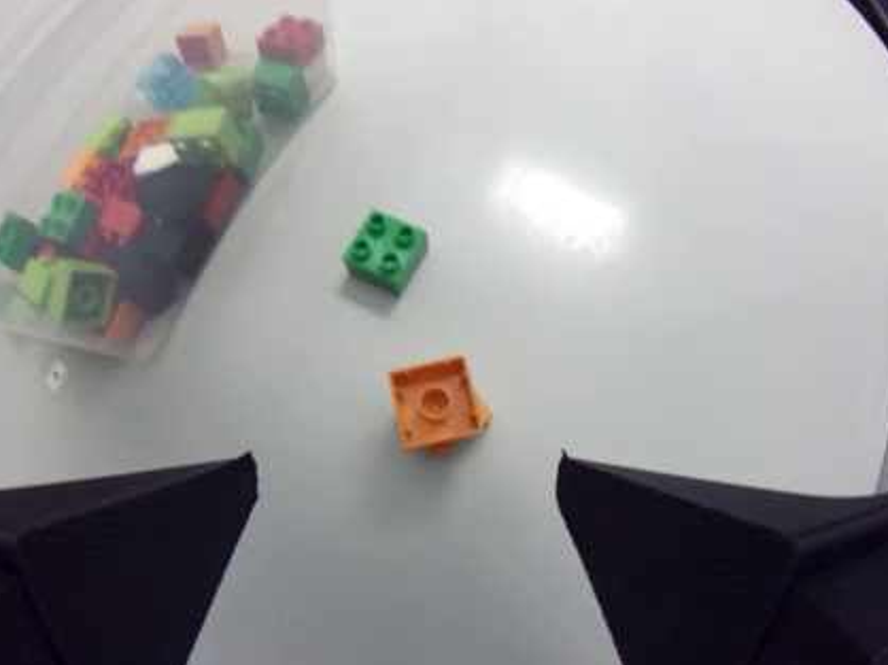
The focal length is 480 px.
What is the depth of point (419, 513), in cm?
21.8
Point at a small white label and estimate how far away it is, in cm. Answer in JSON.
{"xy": [54, 379], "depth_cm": 25.3}
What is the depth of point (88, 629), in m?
0.045
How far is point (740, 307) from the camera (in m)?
0.228
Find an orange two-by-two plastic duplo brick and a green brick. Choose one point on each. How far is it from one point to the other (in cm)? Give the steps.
Orange two-by-two plastic duplo brick: at (440, 408), depth: about 19.0 cm
Green brick: at (389, 245), depth: about 23.3 cm
Gap in the image plane: about 7.7 cm
Depth gap = 23.3 - 19.0 = 4.3 cm
Straight-line distance = sqrt(gap in the image plane^2 + depth gap^2) = sqrt(7.7^2 + 4.3^2) = 8.8 cm
